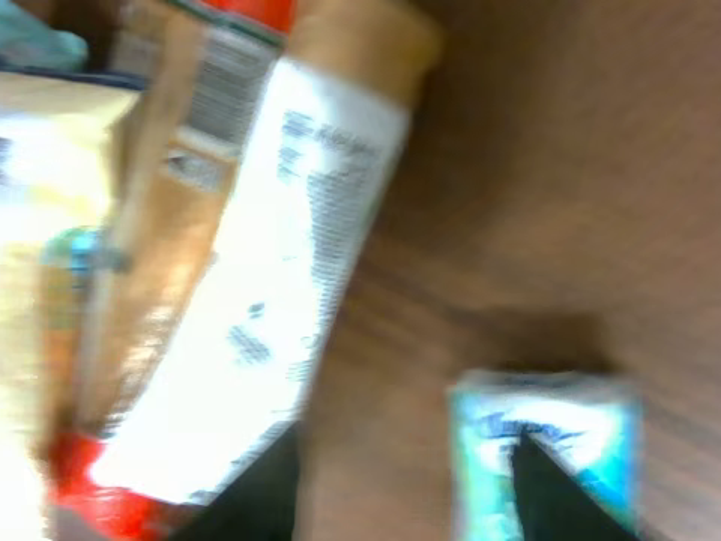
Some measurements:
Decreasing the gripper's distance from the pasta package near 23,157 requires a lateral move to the left.
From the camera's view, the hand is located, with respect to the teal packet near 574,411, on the left.
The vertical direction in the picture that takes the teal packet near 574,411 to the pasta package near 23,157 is up.
